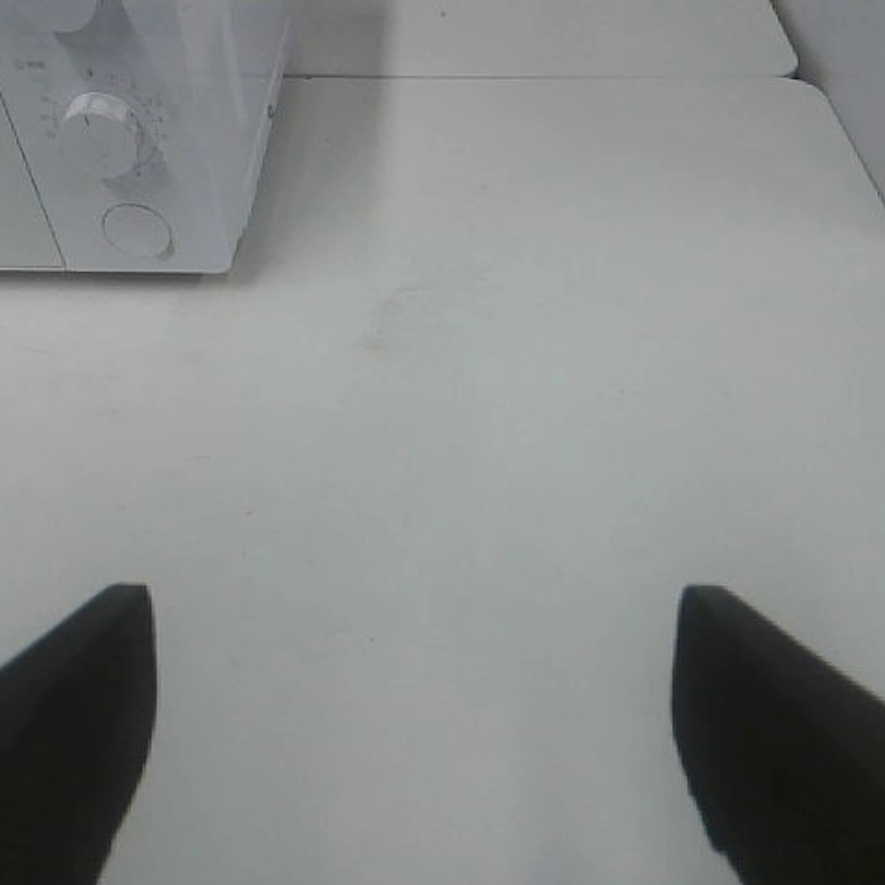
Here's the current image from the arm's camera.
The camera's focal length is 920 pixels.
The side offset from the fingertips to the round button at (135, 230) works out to 14.3 centimeters to the left.
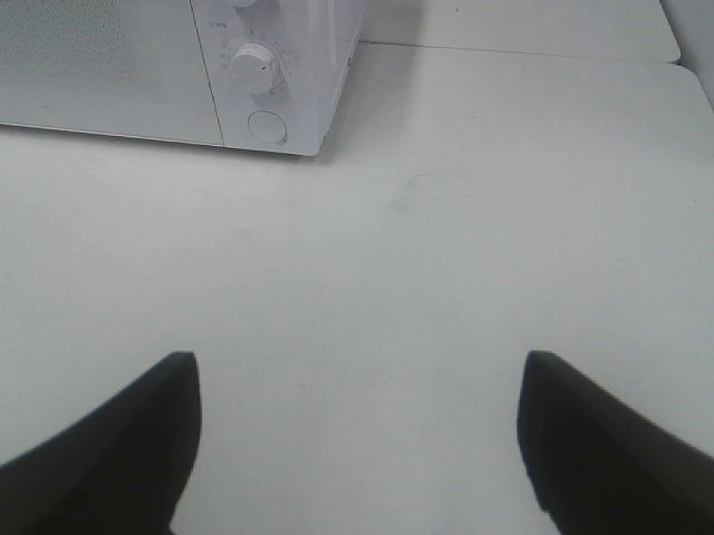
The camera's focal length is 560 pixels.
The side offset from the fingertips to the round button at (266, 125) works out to 7.5 centimeters to the left.
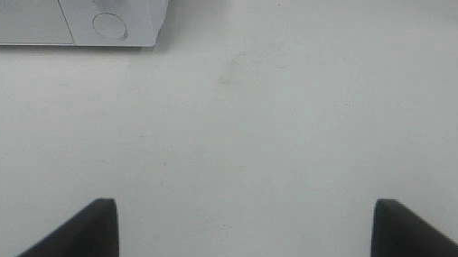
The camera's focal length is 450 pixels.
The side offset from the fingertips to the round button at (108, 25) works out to 14.3 centimeters to the left.
